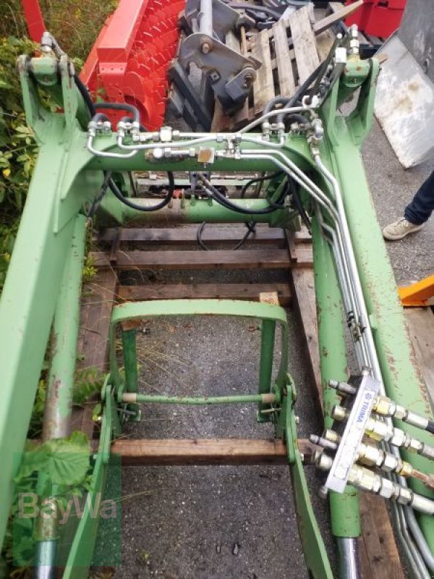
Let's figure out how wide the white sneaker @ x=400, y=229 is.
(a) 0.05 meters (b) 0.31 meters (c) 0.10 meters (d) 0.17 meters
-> c
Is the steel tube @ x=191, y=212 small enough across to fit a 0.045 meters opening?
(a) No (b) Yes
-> a
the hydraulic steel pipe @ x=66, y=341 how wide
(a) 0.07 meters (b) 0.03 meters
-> a
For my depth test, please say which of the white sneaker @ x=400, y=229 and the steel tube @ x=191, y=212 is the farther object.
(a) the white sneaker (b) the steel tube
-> a
